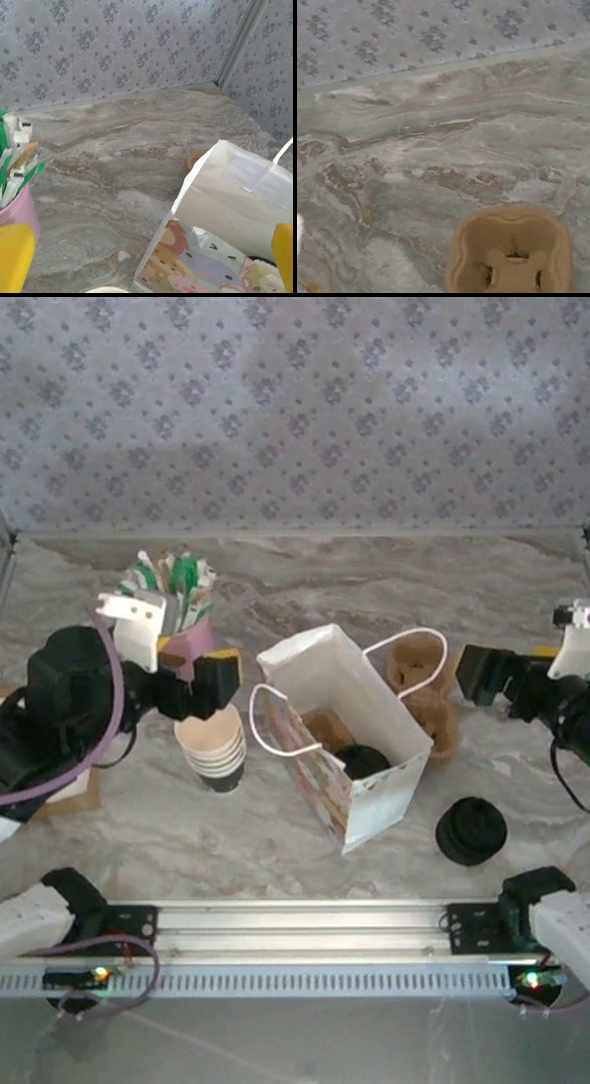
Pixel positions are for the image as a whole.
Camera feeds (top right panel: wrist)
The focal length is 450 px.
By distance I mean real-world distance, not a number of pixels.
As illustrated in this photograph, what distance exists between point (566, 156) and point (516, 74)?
167mm

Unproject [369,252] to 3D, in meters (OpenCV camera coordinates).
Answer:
(-0.089, 0.128, 0.533)

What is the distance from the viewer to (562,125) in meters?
0.577

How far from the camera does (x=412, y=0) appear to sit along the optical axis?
669mm

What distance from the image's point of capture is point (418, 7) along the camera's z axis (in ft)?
2.219

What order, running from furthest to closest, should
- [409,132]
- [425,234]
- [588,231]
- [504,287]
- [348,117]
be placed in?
1. [348,117]
2. [409,132]
3. [425,234]
4. [588,231]
5. [504,287]

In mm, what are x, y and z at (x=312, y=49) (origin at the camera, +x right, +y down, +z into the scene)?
(-221, -164, 754)

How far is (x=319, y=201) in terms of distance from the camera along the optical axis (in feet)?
2.001

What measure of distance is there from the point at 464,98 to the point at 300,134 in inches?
10.64

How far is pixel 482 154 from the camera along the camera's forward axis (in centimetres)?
58.3

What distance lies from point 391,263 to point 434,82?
30.2 centimetres

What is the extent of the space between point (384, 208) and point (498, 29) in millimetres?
320

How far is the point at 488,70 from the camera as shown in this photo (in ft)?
2.243

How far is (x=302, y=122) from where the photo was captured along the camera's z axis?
737 mm

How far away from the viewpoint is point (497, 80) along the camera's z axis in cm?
66.5

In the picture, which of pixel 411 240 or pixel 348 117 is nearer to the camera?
pixel 411 240

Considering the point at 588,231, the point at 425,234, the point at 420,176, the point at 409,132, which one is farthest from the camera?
the point at 409,132

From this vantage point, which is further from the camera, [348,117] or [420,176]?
[348,117]

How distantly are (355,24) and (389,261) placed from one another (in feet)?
1.258

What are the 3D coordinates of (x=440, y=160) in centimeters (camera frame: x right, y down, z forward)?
(-0.6, 1.9, 59.7)

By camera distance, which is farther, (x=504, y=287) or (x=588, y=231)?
(x=588, y=231)

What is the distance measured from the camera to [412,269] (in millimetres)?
503

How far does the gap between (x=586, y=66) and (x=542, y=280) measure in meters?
0.333
